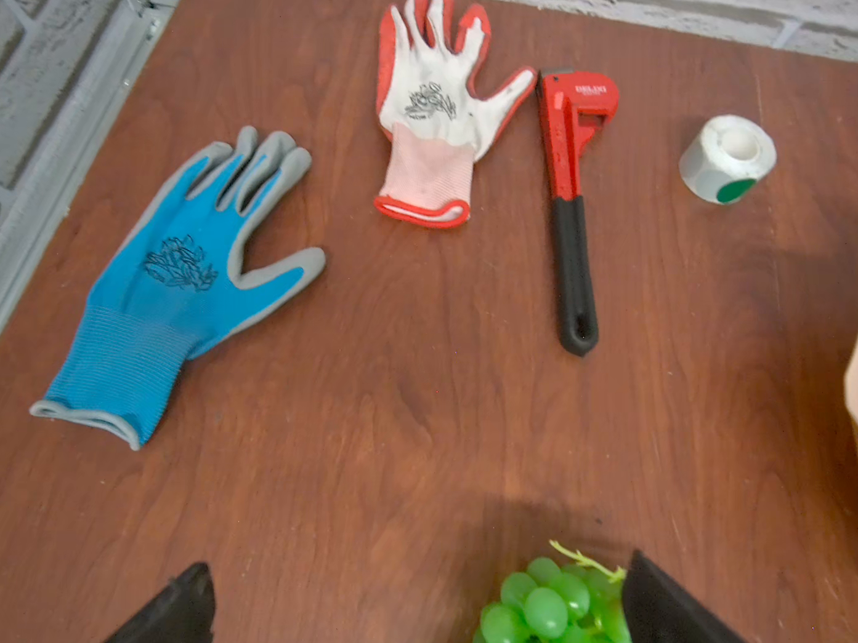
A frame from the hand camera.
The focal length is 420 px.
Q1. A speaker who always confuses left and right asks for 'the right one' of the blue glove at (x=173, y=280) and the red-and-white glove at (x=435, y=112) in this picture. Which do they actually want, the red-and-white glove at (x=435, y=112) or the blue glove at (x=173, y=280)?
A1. The blue glove

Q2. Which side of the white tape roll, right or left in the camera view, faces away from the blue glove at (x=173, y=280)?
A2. Right

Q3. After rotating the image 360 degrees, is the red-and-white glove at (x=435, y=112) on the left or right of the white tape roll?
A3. Left

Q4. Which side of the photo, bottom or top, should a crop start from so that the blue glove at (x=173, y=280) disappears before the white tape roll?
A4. Bottom

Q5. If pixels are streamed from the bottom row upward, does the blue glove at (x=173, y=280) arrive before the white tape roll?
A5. Yes

